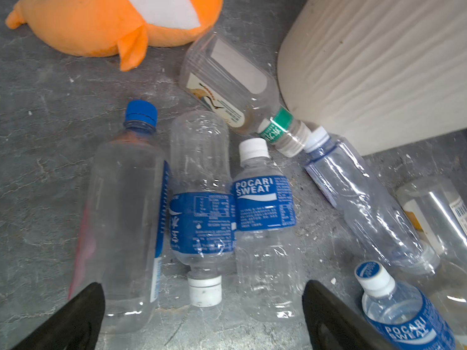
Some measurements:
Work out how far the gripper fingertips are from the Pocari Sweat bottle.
8 centimeters
